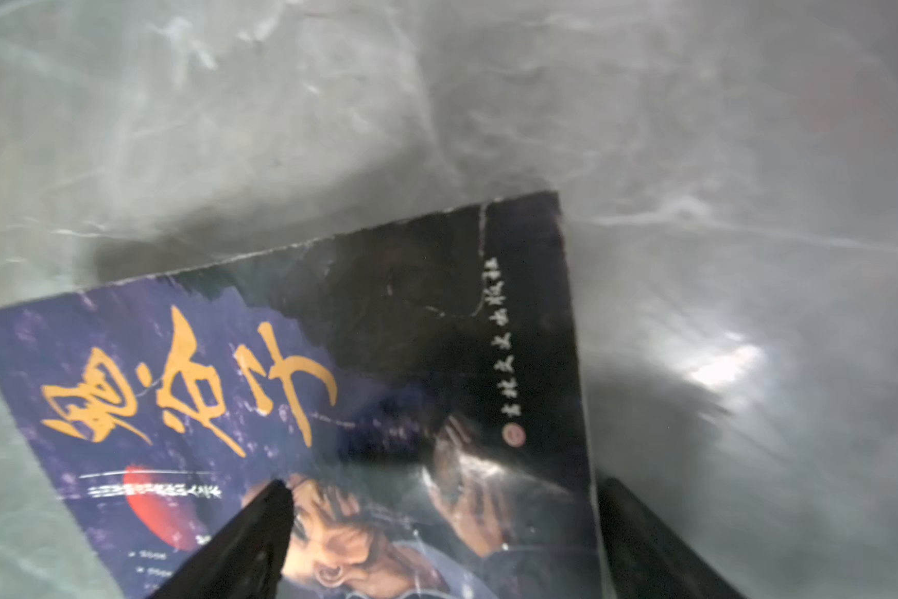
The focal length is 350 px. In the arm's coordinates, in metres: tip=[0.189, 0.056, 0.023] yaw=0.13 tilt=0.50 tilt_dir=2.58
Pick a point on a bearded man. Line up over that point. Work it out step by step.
Bearded man: at (341, 541)
Where the gripper would land: (436, 497)
Gap right in the image ~ -0.030 m
Gap up in the image ~ -0.019 m
Image right, in the arm's axes = (cos(yaw), sin(yaw)) = (cos(0.13), sin(0.13)) = (0.992, 0.130)
Image up, in the arm's axes = (-sin(yaw), cos(yaw)) = (-0.130, 0.992)
Move = gap right * image right + gap up * image up = -0.030 * (0.992, 0.130) + (-0.019) * (-0.130, 0.992) = (-0.027, -0.023) m
Goal = tip + move = (0.189, 0.056) + (-0.027, -0.023) = (0.162, 0.033) m
Distance to move = sqrt((-0.027)**2 + (-0.023)**2) = 0.035 m
Already lined up (within 0.02 m)? 0.035 >= 0.02, so no
